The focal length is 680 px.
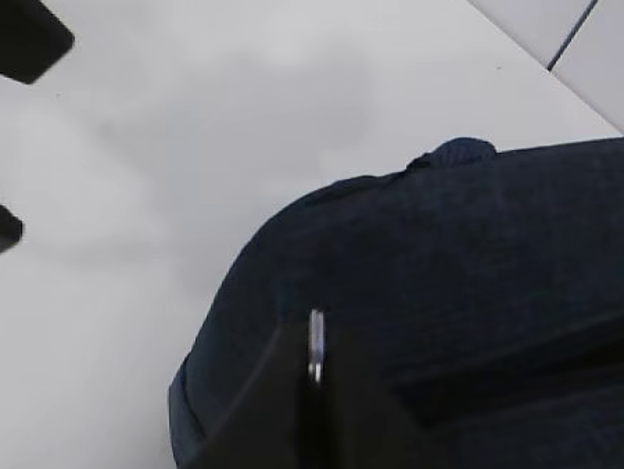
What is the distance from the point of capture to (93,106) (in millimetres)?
429

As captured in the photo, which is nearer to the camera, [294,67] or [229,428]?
[229,428]

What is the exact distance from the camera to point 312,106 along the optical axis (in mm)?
463

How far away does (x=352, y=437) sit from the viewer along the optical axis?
0.083 metres

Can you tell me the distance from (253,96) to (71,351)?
21.0cm

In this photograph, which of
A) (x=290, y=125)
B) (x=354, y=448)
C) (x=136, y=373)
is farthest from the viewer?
(x=290, y=125)

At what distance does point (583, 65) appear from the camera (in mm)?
511

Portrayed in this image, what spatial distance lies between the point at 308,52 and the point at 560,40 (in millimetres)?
193

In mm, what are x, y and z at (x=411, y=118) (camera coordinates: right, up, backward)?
(69, 81, -473)

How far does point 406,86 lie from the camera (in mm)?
490

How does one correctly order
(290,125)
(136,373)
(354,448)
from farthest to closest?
(290,125)
(136,373)
(354,448)

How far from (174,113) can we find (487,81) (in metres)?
0.233

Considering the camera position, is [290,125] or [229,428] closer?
[229,428]

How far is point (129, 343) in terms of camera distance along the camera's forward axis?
340 mm

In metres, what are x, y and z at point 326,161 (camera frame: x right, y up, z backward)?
(0.009, 0.047, -0.438)

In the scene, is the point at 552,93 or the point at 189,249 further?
the point at 552,93

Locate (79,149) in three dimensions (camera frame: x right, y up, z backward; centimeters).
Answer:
(-13.9, 5.1, -40.9)

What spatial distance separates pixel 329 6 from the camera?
0.523 metres

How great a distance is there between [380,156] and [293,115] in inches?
2.54

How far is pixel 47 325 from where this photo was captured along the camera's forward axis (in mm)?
339

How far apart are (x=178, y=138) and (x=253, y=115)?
53mm

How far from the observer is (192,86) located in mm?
453

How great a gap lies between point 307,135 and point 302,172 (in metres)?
0.032
